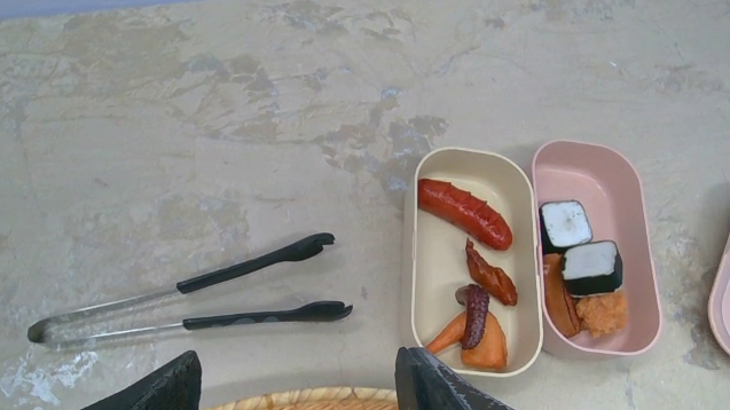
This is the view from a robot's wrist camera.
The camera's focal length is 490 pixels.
Toward the bite-sized food at (464, 212), the cream-and-pink lunch box at (438, 286) must move in the image in this vertical direction: up.
The correct sideways move for the gripper to avoid the cream-and-pink lunch box at (438, 286) is to the left.
Decreasing the gripper's distance from the bite-sized food at (464, 212) requires a lateral move to the right.
